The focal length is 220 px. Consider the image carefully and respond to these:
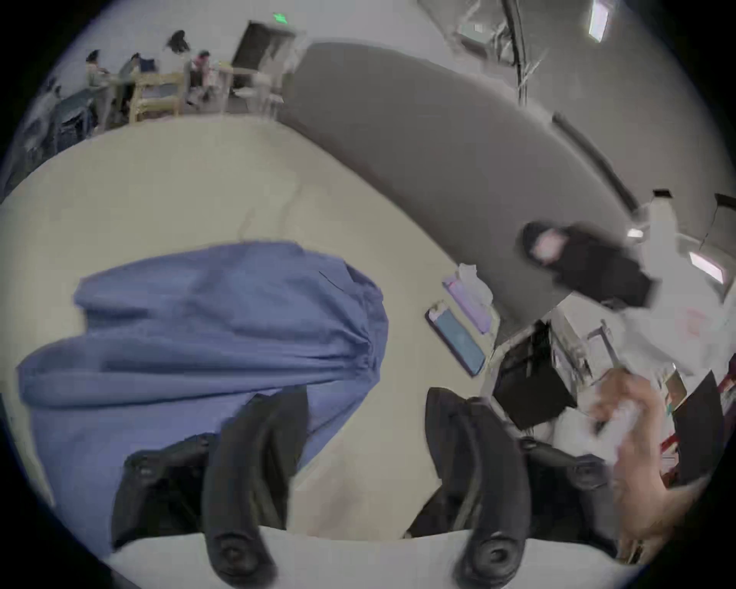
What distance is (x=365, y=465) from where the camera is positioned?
0.651 feet

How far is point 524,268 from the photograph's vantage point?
1.669 ft

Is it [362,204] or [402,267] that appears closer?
[402,267]

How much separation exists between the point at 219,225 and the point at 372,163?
0.581 meters

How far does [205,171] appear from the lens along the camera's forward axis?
1.152ft

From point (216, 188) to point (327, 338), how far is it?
381 millimetres

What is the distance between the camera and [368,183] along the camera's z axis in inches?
28.60

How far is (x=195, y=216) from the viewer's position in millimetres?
276

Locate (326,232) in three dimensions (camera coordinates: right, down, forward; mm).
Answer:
(-85, -128, 422)

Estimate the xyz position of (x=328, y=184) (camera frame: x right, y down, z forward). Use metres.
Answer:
(-0.114, -0.320, 0.571)

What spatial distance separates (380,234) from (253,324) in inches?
15.30

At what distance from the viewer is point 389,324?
35.2cm

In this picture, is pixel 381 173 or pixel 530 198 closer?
pixel 530 198

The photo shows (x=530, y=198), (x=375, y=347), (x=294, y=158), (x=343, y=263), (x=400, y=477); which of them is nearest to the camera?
(x=400, y=477)

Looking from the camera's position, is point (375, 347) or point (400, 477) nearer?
point (400, 477)

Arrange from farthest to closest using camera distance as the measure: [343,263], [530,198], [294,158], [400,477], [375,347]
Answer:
[294,158]
[530,198]
[343,263]
[375,347]
[400,477]

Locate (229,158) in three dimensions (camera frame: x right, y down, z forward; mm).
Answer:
(-366, -360, 424)

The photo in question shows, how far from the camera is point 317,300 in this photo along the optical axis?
0.907 ft

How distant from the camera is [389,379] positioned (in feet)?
0.950

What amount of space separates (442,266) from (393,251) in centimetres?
17.3

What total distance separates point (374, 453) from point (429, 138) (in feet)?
2.453

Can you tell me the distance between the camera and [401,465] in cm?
21.4

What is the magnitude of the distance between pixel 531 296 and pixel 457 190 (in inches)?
14.92
